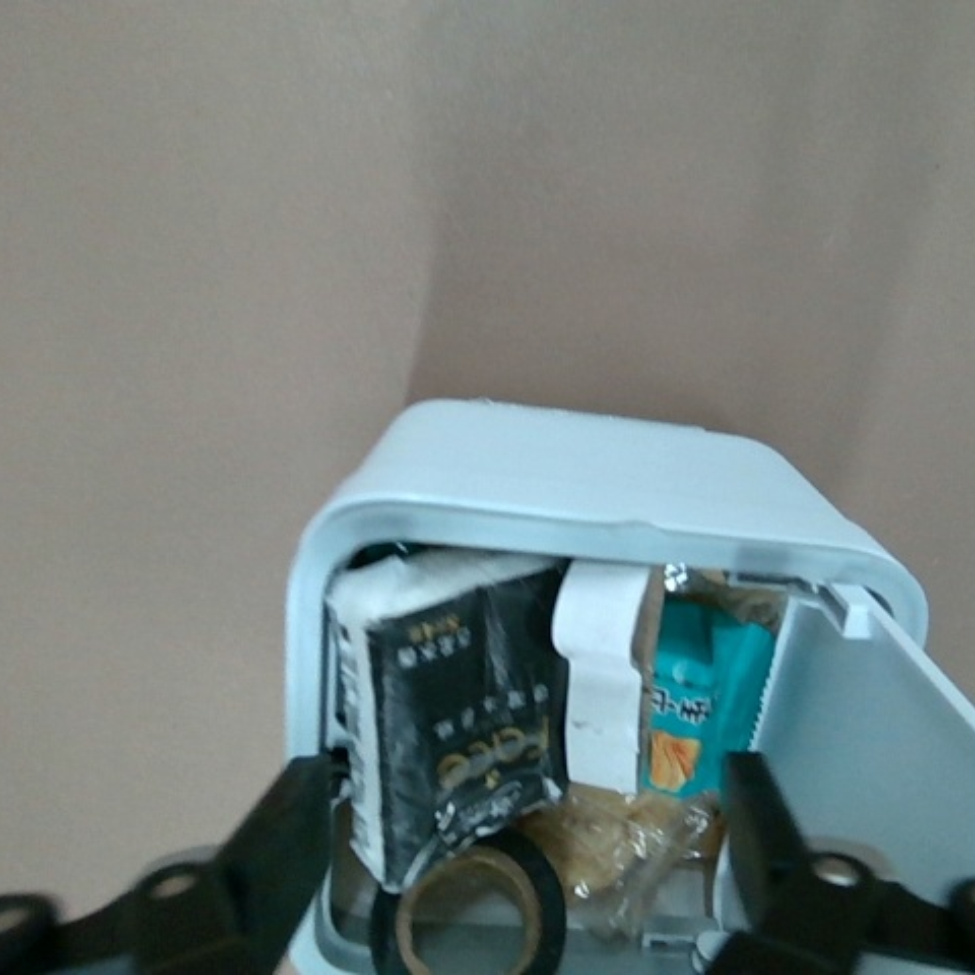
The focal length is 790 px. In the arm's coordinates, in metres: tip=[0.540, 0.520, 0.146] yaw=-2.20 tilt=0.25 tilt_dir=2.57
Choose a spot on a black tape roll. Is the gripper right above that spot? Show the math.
Black tape roll: at (508, 854)
Going straight down, the gripper lands at: (531, 703)
Error right in the picture ≈ -0.008 m
Error up in the picture ≈ -0.058 m
Picture right, in the arm's axes = (cos(yaw), sin(yaw)) = (cos(-2.20), sin(-2.20)) = (-0.589, -0.808)
Picture up, in the arm's axes = (-sin(yaw), cos(yaw)) = (0.808, -0.589)
Move = error right × picture right + error up × picture up = -0.008 × (-0.589, -0.808) + (-0.058) × (0.808, -0.589) = (-0.042, 0.041) m
Target = tip + move = (0.540, 0.520) + (-0.042, 0.041) = (0.498, 0.561) m
Length of the move = √((-0.042)² + 0.041²) = 0.059 m
Lined up (within 0.02 m)? 0.059 ≥ 0.02, so no
